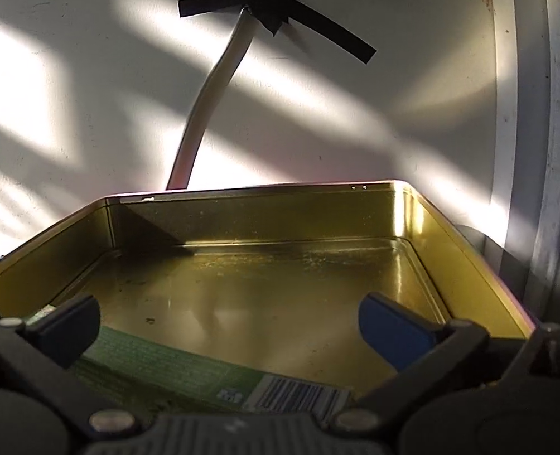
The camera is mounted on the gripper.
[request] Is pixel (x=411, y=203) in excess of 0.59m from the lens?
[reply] No.
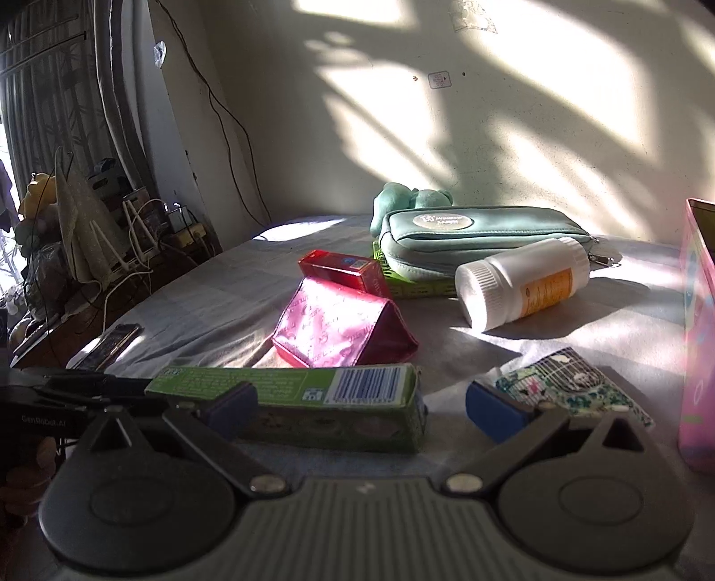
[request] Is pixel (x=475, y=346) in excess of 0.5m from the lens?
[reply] No.
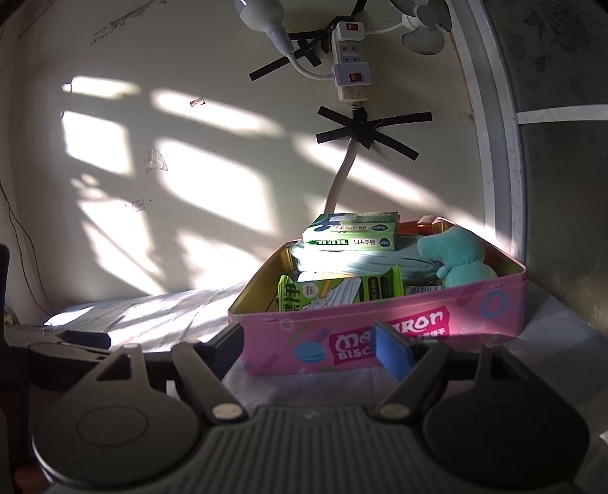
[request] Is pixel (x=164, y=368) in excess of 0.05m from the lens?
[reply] Yes.
